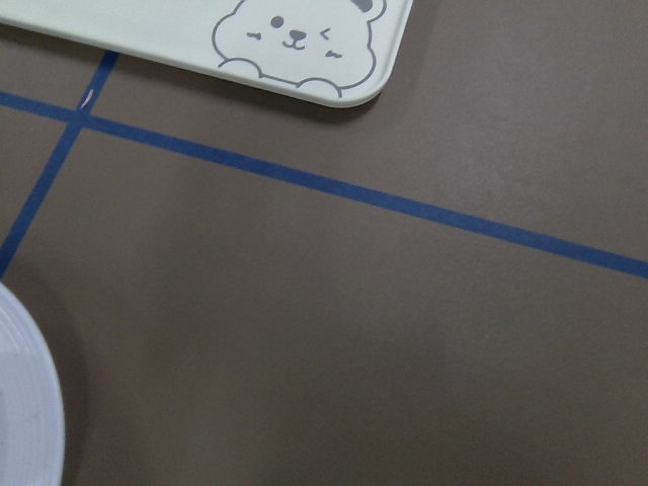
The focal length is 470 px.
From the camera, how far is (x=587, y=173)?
0.292m

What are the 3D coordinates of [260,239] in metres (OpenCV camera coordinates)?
(-0.039, -0.001, 0.281)

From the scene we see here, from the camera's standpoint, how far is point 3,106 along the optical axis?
1.022 ft

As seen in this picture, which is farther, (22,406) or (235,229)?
(235,229)

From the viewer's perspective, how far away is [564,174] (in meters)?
0.292

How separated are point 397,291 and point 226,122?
15.5 cm

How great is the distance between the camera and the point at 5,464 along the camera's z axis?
21.7 cm

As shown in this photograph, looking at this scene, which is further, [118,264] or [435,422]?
[118,264]

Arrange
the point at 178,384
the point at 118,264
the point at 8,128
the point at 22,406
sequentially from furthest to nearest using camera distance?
the point at 8,128
the point at 118,264
the point at 178,384
the point at 22,406

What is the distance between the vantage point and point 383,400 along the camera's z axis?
252mm

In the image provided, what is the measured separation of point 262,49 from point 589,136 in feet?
0.733

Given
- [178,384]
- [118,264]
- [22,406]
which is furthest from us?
[118,264]

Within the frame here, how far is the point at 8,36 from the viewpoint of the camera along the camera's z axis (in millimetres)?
329

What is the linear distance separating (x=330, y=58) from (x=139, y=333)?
0.215m

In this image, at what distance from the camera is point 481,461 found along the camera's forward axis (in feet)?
0.794

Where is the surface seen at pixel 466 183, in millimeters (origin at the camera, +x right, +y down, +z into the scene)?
(88, -36, 291)

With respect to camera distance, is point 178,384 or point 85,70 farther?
point 85,70

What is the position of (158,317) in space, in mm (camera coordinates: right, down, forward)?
(-95, 43, 267)

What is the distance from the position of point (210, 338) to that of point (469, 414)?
0.147m

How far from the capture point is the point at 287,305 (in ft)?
0.881

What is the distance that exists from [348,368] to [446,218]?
0.350ft

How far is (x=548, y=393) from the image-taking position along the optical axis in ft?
0.828

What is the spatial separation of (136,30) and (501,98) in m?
0.255
